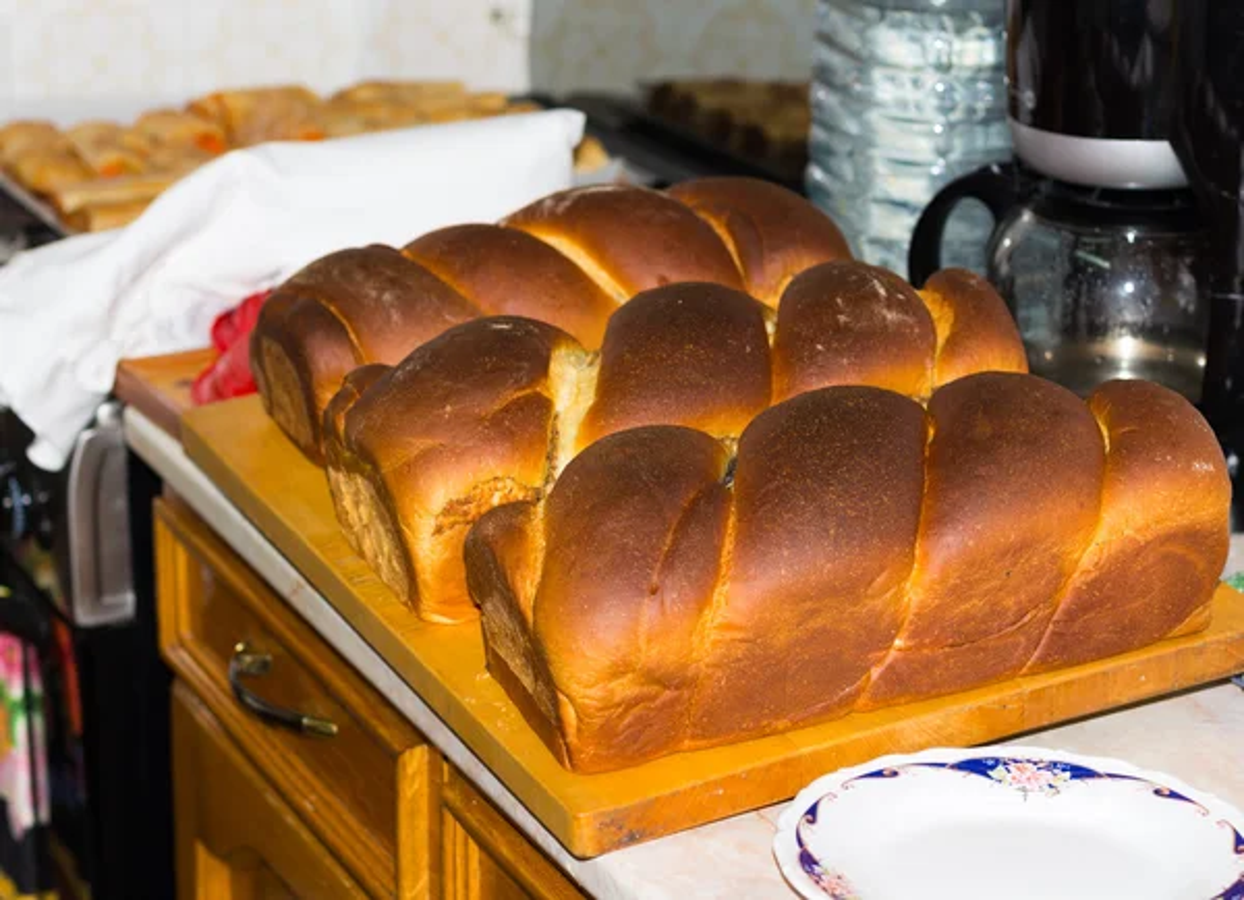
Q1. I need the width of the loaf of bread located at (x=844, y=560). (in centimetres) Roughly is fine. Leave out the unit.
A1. 13

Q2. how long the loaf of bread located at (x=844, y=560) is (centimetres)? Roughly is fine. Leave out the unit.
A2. 30

